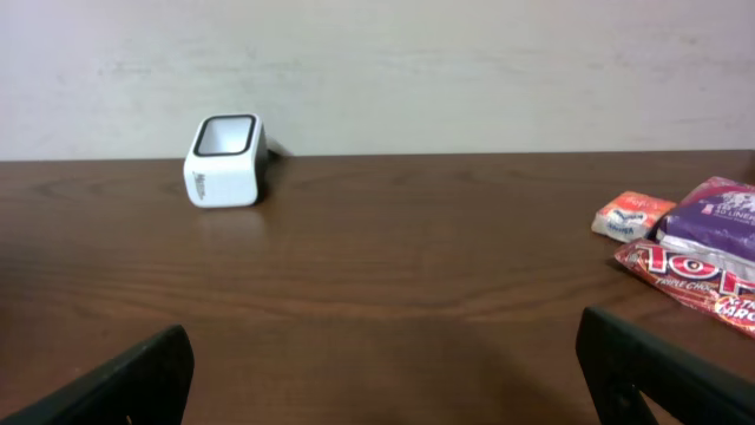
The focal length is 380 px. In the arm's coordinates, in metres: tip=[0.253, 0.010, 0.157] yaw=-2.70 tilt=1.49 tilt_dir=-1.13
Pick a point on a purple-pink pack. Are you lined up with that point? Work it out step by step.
Purple-pink pack: at (706, 229)
Where the gripper would land if lowered vertically: below the picture
Error right in the picture ≈ 0.284 m
Error up in the picture ≈ 0.214 m
Picture right, in the arm's axes = (cos(yaw), sin(yaw)) = (cos(-2.70), sin(-2.70)) = (-0.904, -0.427)
Picture up, in the arm's axes = (-sin(yaw), cos(yaw)) = (0.427, -0.904)
Move = error right × picture right + error up × picture up = 0.284 × (-0.904, -0.427) + 0.214 × (0.427, -0.904) = (-0.165, -0.315) m
Target = tip + move = (0.253, 0.010) + (-0.165, -0.315) = (0.088, -0.305) m
Distance to move = √((-0.165)² + (-0.315)²) = 0.356 m
Lined up (within 0.02 m)? 0.356 ≥ 0.02, so no
